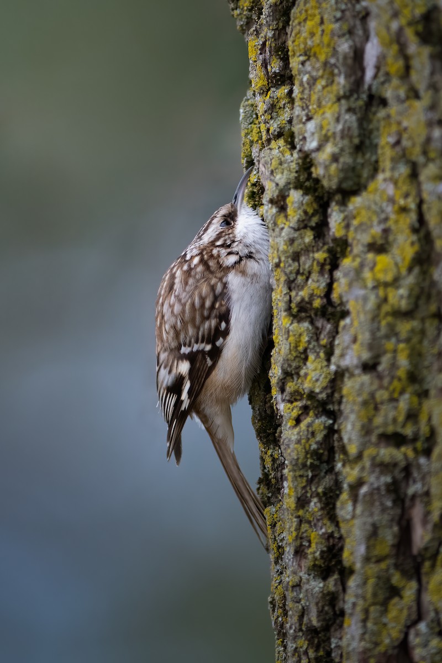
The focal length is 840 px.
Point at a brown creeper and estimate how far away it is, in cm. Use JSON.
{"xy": [214, 332], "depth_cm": 27.4}
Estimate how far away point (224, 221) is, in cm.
28.0
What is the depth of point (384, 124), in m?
0.19
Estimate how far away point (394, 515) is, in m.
0.19
